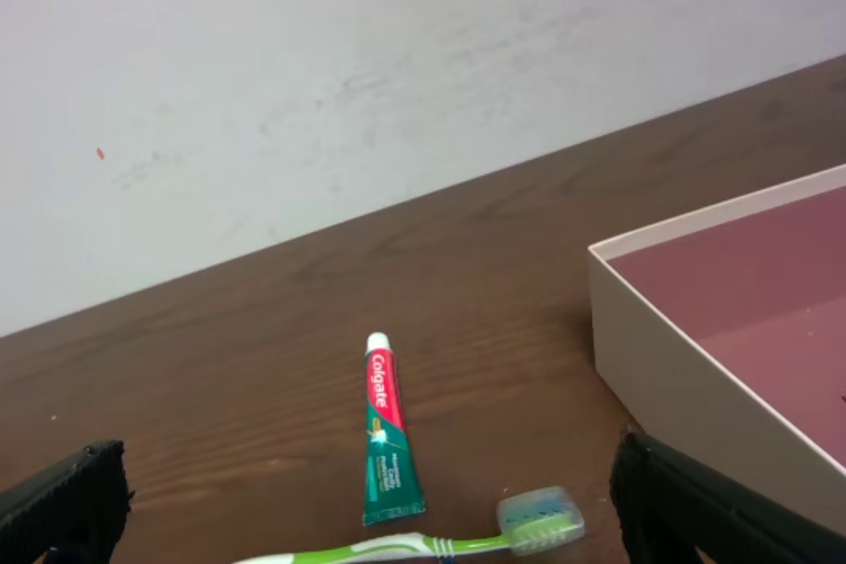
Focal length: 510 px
Estimate how much forward motion is left before the fingertips come level with the green toothbrush. [inches]
3.6
Which way is the green toothbrush from the fingertips, left or right, and how far, in inches?
3.4 to the right
How far does the toothpaste tube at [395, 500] sit from the gripper fingertips, in inches?
7.8
In the gripper's frame of reference, is the green toothbrush up or down from the jaws' axis, and how much, in inches?
5.2 down
